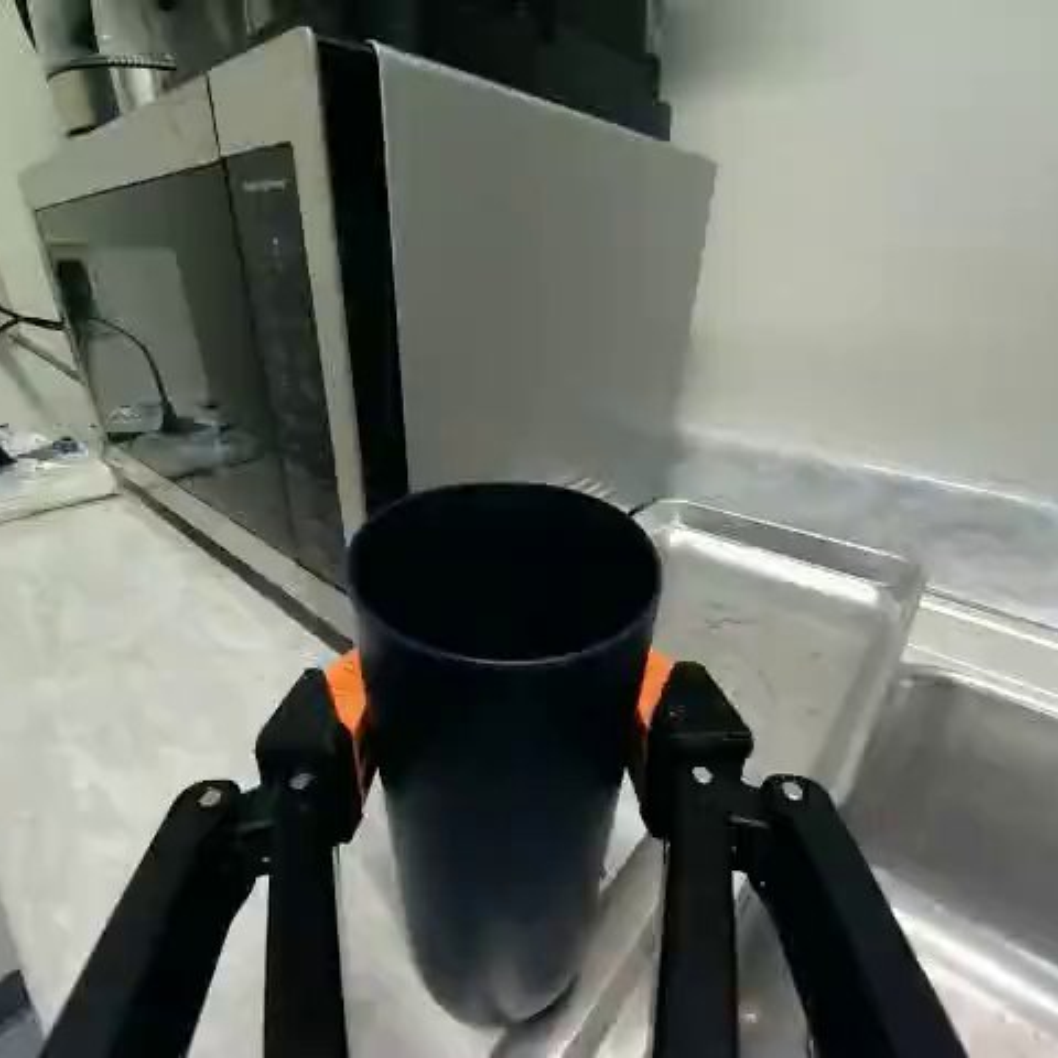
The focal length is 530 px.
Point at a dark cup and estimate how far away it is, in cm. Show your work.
Pixel: (503, 596)
Endpoints: (492, 485), (561, 992)
Apparent span = √((561 − 492)² + (992 − 485)²) = 512 px
Actual span ≈ 15.6 cm
Depth = focal length × actual span ÷ apparent span = 530 × 15.6 ÷ 512 = 16.1 cm
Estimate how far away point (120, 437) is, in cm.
52.2
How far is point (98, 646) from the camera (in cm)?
37.3
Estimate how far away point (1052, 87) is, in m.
0.327
